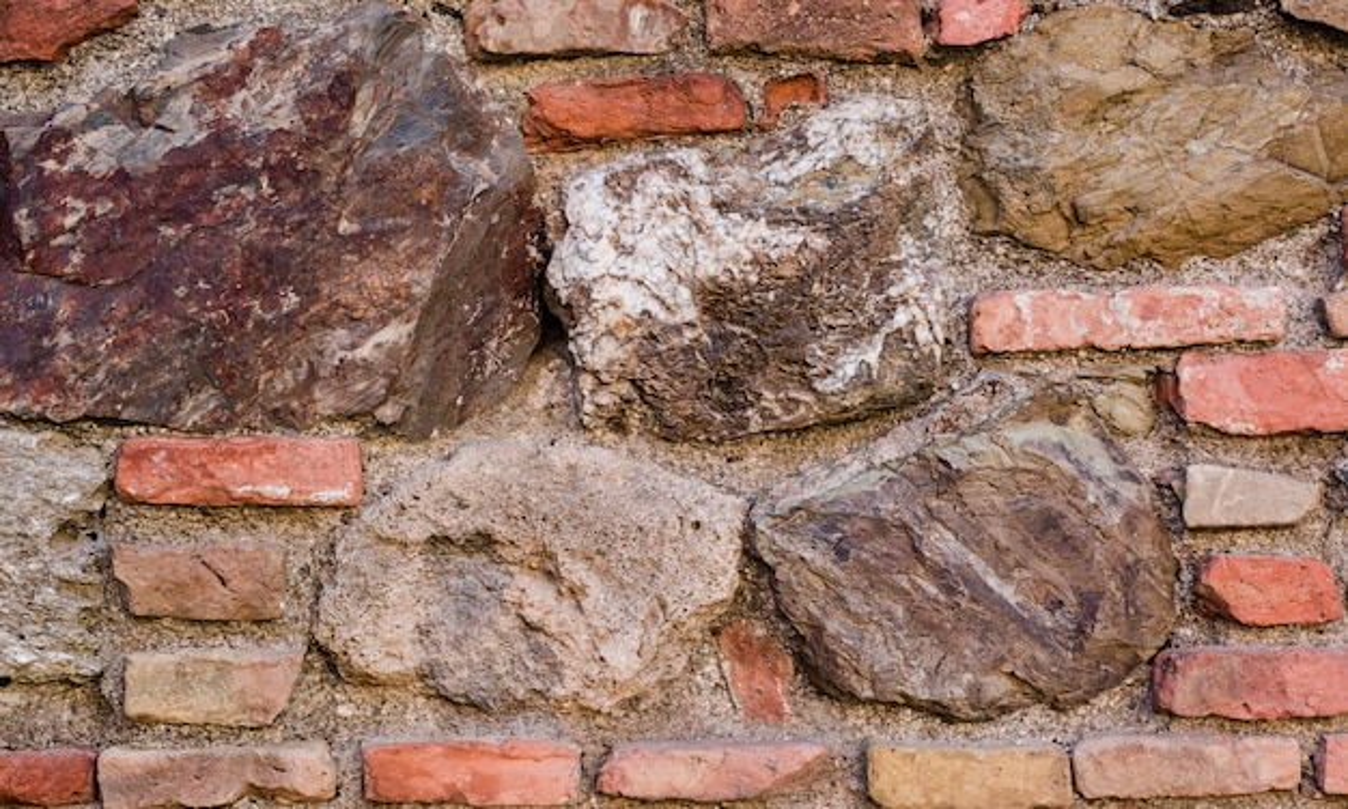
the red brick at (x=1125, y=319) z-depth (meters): 1.62
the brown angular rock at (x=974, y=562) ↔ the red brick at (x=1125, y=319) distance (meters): 0.21
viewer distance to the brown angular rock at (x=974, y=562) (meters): 1.60
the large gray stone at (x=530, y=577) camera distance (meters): 1.61
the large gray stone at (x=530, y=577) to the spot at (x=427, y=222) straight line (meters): 0.26
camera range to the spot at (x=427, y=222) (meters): 1.60
